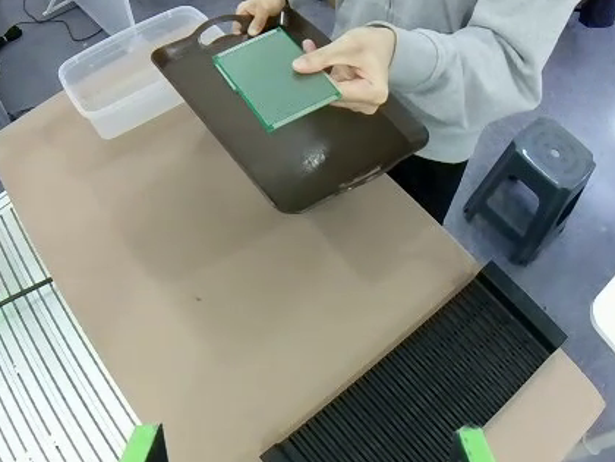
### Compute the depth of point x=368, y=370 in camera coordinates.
77 centimetres

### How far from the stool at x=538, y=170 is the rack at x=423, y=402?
114 centimetres

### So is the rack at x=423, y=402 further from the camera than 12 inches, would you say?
yes

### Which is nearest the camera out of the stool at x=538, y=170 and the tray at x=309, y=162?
the tray

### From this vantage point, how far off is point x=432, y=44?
63 centimetres

